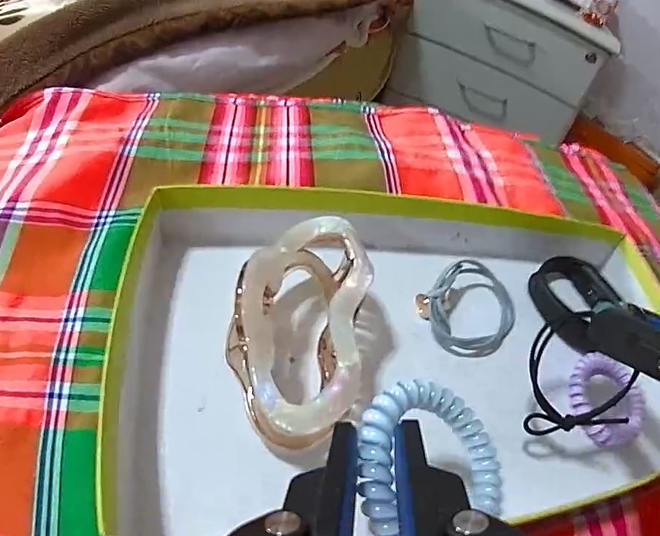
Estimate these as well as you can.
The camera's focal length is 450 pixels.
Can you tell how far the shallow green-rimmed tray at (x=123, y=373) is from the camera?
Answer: 14.5 cm
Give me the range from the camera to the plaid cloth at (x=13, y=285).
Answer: 17.9 cm
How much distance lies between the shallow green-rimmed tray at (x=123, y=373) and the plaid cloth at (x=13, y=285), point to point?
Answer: 9.2 cm
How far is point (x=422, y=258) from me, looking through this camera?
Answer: 23.6 cm
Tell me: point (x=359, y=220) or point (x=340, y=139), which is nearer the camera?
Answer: Point (x=359, y=220)
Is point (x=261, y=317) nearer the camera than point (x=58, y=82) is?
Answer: Yep
